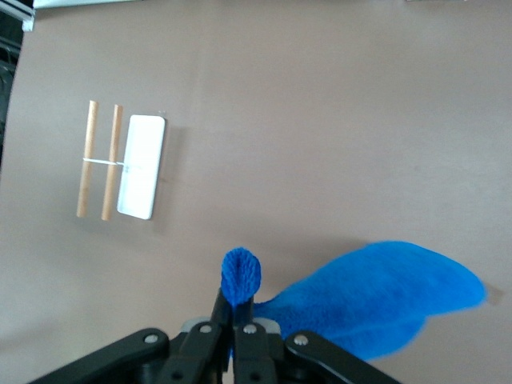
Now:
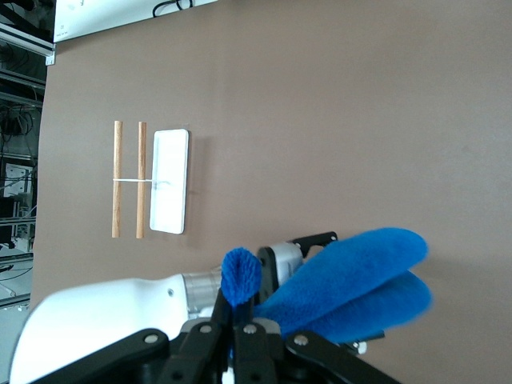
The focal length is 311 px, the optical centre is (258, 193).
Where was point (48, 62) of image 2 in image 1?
[25, 28]
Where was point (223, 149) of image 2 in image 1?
[197, 141]
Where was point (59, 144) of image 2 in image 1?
[30, 115]
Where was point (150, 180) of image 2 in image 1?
[122, 163]
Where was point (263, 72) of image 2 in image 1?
[243, 71]
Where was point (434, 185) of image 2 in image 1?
[387, 198]
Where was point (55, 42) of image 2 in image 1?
[35, 7]
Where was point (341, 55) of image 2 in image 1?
[317, 65]
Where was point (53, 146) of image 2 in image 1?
[23, 116]
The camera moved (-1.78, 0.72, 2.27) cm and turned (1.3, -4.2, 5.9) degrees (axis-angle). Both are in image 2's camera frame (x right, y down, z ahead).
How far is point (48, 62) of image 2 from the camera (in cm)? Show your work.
Same point in image 1: (25, 28)
Lens distortion: small
Corrected for the turn = (25, 28) rotated by (-1.3, 4.2, -5.9) degrees = (47, 67)
Disparity in y = 67 - 62 = 5 px, too small to triangulate
Depth ≈ 106.1 cm
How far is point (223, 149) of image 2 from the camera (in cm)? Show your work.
Same point in image 1: (197, 141)
Lens distortion: small
Corrected for the turn = (197, 141) rotated by (-1.3, 4.2, -5.9) degrees = (216, 154)
Disparity in x = 216 - 223 = -7 px, too small to triangulate
Depth ≈ 66.0 cm
